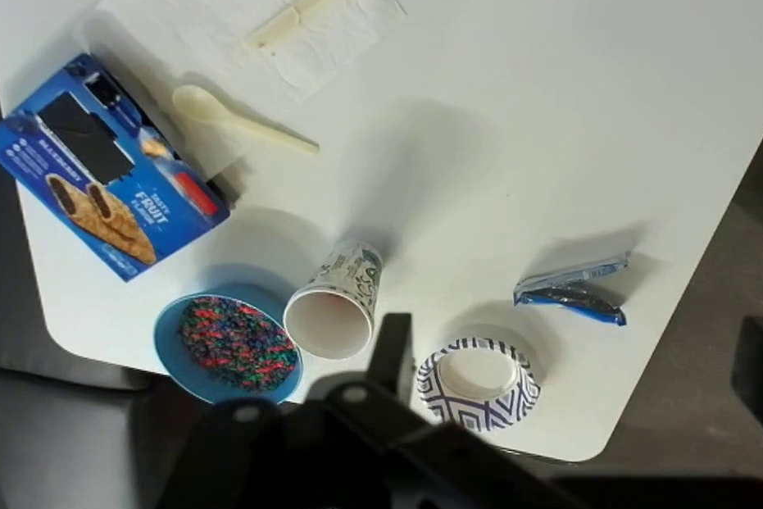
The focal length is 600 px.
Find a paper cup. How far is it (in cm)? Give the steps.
Pixel: (351, 272)
Endpoints: (323, 357), (340, 243)
Apparent size = sqrt((340 - 323)^2 + (357 - 243)^2) = 115 px
Physical size: about 12.8 cm
Distance from the camera = focal length * physical size / apparent size = 600 * 12.8 / 115 = 66.8 cm
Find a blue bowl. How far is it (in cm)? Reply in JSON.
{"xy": [169, 337], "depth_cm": 71.4}
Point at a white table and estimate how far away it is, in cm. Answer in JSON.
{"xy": [584, 141], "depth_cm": 59.3}
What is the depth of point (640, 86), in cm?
55.9
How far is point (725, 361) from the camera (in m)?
1.692
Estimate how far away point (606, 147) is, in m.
0.595
